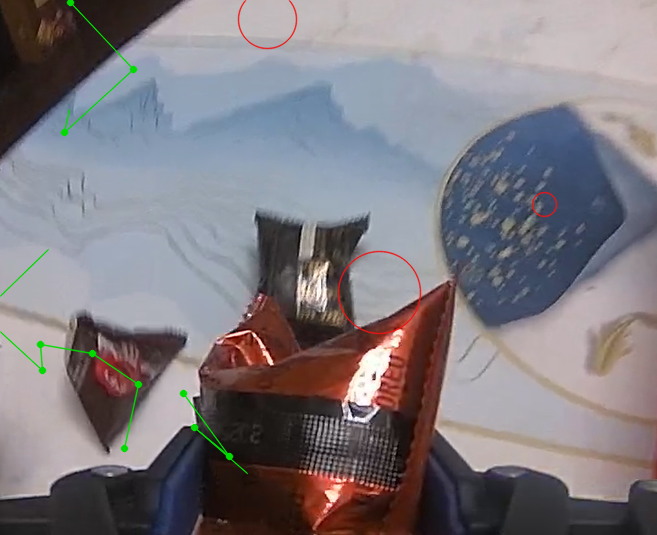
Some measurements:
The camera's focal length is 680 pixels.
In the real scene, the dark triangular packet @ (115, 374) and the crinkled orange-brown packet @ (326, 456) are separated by 19 cm, point to point.
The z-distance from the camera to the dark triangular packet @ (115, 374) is 28 cm.
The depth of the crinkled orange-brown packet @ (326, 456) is 11 cm.
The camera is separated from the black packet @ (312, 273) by 31 cm.
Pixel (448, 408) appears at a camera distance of 28 cm.
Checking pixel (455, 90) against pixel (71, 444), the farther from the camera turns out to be pixel (455, 90).
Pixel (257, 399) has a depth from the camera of 12 cm.
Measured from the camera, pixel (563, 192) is 37 cm away.
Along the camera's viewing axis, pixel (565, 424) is 27 cm out.
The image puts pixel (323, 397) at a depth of 12 cm.
